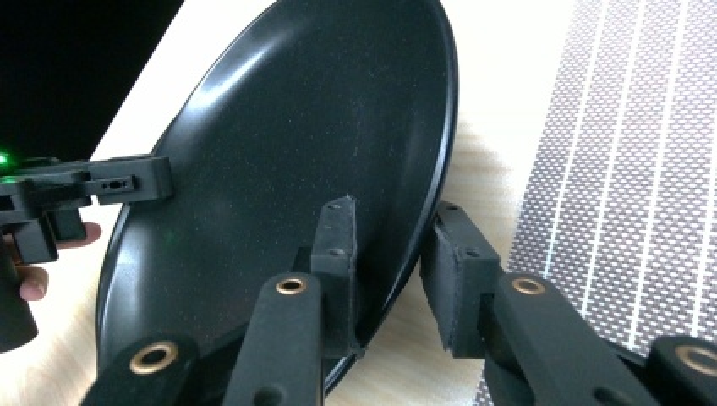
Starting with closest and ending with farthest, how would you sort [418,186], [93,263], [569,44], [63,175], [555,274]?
[418,186] → [555,274] → [569,44] → [63,175] → [93,263]

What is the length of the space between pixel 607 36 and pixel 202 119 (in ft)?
0.730

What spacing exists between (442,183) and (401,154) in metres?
0.031

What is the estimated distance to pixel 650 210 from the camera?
0.380 ft

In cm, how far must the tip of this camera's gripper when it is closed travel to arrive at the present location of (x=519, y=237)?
5.6

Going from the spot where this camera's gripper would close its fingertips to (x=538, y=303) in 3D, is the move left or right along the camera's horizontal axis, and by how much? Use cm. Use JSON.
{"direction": "right", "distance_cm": 2.3}

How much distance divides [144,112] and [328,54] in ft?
1.039

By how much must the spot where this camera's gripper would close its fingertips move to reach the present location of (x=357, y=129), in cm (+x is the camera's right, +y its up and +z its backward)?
(-0.9, 3.8, -4.7)

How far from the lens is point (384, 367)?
0.144 m

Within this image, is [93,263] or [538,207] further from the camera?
[93,263]

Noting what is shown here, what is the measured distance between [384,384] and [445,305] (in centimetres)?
7.8

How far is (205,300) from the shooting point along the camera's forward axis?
0.181 m

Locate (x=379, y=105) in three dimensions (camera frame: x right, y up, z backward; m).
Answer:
(0.009, 0.039, -0.147)

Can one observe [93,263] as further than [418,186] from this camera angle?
Yes

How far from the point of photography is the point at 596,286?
0.116 metres

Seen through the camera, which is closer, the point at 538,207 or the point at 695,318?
the point at 695,318

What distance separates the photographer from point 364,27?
0.170 meters

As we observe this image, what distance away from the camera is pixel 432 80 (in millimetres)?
105

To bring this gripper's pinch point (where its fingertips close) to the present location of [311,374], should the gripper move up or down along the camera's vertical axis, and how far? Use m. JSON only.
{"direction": "down", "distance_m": 0.017}

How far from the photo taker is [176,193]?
226 millimetres

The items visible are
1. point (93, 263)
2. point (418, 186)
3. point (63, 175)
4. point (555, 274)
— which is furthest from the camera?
point (93, 263)

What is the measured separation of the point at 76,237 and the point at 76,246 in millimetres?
12

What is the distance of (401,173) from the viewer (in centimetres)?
10.9

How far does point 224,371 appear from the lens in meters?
0.063

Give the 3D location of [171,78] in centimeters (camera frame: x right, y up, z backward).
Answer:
(-20.6, 13.7, -40.5)

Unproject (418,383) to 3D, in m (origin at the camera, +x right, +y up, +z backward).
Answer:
(0.022, -0.066, -0.134)

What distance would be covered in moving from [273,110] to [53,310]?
0.300 metres
